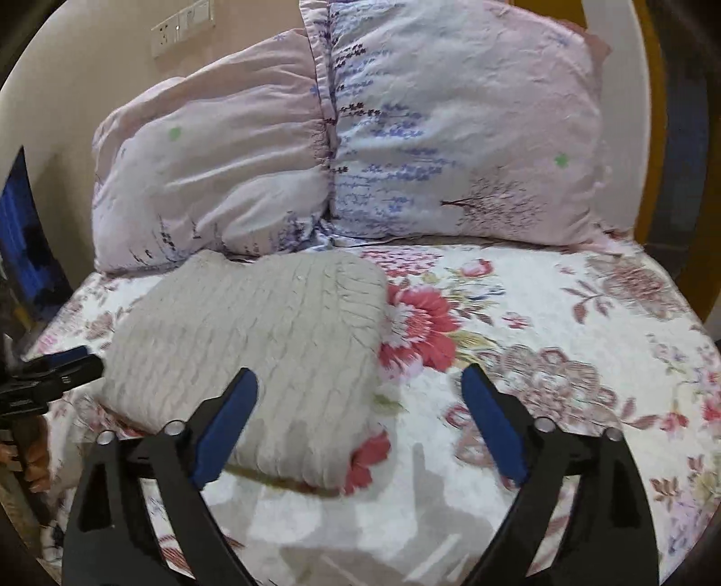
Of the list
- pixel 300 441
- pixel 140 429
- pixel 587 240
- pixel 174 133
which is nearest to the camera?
pixel 300 441

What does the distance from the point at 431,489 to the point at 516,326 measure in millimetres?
169

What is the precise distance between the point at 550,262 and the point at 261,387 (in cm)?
36.3

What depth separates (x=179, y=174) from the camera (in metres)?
0.300

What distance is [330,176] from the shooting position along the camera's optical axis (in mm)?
366

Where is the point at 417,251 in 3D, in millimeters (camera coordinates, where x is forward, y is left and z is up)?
(350, -75, 54)

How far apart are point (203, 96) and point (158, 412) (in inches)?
15.28

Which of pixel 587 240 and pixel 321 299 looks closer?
pixel 321 299

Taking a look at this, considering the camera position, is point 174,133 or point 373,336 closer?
point 373,336

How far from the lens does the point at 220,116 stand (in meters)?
0.281

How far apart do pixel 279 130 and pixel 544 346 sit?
38.9 centimetres

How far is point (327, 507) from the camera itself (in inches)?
4.86

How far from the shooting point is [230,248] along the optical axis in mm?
360

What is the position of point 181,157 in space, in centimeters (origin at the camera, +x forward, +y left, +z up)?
(29.0, 24.3, 18.6)

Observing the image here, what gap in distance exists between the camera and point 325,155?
35.6 centimetres

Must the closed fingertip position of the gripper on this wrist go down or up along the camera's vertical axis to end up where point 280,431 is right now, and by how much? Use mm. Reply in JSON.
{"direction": "down", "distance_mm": 36}

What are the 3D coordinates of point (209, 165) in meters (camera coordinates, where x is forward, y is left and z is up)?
(0.305, 0.201, 0.171)

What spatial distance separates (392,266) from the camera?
32.7 cm

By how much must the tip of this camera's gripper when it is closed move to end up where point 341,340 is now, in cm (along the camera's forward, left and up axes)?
(5.0, 1.3, 0.6)

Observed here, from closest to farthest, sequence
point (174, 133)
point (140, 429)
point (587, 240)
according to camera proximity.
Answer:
point (140, 429) < point (174, 133) < point (587, 240)

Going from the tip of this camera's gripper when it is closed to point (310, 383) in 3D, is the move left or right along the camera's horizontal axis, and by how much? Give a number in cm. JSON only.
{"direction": "left", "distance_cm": 3.0}

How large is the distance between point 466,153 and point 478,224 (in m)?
0.099

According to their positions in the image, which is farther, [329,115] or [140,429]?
[329,115]

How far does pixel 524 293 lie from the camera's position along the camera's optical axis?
0.266 metres

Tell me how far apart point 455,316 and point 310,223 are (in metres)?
0.223

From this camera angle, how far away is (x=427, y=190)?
322mm

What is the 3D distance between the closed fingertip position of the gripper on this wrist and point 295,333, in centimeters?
7.6
